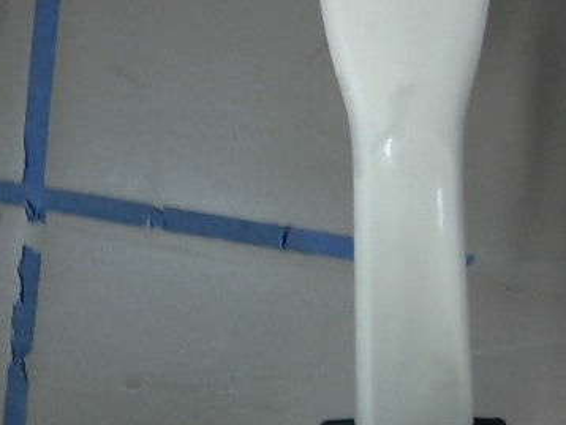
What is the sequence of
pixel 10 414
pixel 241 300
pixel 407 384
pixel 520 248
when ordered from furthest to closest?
1. pixel 10 414
2. pixel 241 300
3. pixel 520 248
4. pixel 407 384

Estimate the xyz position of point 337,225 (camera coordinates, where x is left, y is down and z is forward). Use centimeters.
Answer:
(-2.3, 0.5, 30.3)

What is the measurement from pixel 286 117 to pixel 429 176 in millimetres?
156

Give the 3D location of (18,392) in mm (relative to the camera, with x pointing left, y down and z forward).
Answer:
(115, 79, 336)

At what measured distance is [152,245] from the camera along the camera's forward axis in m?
0.317

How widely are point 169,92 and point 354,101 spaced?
165mm

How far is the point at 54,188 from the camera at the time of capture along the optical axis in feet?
1.050

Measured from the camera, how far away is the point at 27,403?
0.336m

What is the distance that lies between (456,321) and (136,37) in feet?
0.678

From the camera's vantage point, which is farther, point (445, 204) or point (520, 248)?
point (520, 248)

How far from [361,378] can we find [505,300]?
0.164 metres

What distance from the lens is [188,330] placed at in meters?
0.319

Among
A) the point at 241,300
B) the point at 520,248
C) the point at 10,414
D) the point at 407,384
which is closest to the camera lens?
the point at 407,384

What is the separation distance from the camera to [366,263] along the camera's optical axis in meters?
0.151

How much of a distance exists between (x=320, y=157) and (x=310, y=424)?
0.376ft

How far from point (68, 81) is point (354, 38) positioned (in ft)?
0.622

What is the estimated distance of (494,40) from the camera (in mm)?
283

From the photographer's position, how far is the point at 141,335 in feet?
1.060

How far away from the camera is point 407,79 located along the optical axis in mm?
152

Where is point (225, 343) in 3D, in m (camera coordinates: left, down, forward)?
(0.024, 0.056, 0.318)

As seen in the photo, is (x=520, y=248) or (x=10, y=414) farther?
(x=10, y=414)

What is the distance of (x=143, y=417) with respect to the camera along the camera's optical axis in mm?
328
